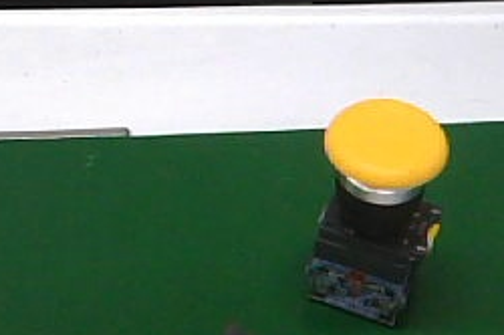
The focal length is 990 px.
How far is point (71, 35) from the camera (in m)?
0.578
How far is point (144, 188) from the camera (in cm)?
39.8
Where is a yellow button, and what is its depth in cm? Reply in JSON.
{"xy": [388, 146], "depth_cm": 30.1}
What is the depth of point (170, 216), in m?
0.388
